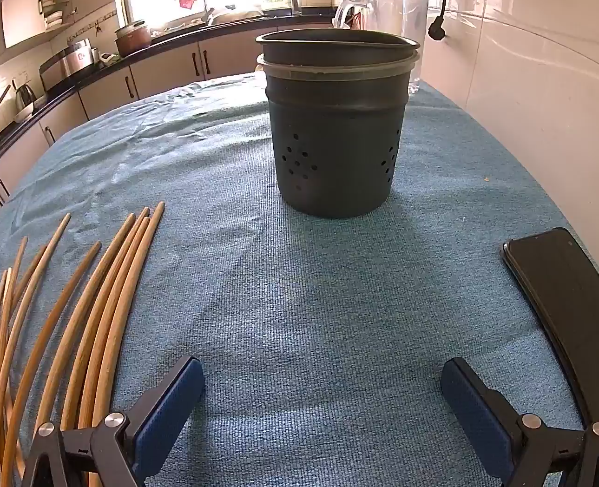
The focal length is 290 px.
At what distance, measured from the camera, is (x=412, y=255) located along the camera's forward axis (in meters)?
0.144

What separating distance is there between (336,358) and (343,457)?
4.2 centimetres

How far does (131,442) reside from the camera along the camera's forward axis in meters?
0.054

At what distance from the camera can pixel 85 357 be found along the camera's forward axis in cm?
11.0

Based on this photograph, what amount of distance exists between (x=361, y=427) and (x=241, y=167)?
189mm

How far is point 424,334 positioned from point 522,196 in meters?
0.163

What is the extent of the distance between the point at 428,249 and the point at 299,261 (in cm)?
7.1

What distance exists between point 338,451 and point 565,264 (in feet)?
0.567

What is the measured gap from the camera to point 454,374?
87mm

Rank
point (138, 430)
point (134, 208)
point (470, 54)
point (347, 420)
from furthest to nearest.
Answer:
1. point (470, 54)
2. point (134, 208)
3. point (347, 420)
4. point (138, 430)

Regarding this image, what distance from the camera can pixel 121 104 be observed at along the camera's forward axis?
1.167 m

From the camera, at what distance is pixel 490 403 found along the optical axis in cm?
6.4

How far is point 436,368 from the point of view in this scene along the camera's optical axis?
0.102 metres

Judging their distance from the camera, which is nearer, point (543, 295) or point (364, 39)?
point (543, 295)

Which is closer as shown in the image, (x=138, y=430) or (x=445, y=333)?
(x=138, y=430)

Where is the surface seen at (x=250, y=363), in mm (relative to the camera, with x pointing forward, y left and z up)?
(111, 21, -50)

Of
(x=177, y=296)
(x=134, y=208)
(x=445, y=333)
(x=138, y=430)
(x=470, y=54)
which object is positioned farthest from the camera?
(x=470, y=54)

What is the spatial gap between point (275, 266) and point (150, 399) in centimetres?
8.9

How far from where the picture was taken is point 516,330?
0.108 metres

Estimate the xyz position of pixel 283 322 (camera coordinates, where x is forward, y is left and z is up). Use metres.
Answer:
(0.124, 0.007, -0.035)

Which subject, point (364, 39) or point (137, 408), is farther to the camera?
point (364, 39)

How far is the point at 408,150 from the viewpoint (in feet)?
0.720

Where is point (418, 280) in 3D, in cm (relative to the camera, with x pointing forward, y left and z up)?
(13.3, -5.9, -1.8)
